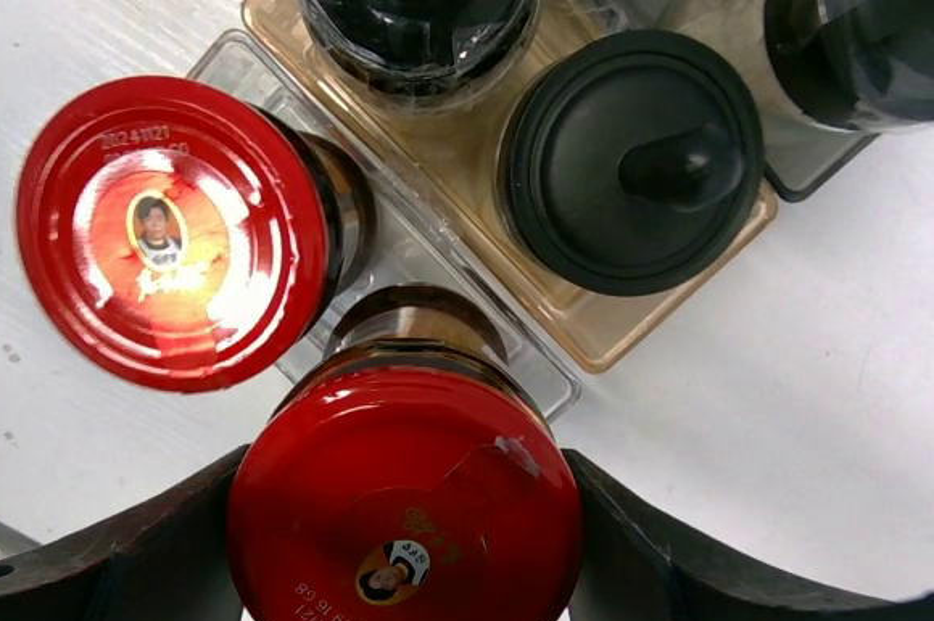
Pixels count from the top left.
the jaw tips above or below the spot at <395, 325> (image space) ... Below
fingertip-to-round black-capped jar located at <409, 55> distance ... 90 millimeters
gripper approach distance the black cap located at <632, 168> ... 41 millimeters
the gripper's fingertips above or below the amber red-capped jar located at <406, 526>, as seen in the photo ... Above
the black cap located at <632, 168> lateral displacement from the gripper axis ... Right 48 millimeters
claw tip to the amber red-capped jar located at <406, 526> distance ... 39 millimeters
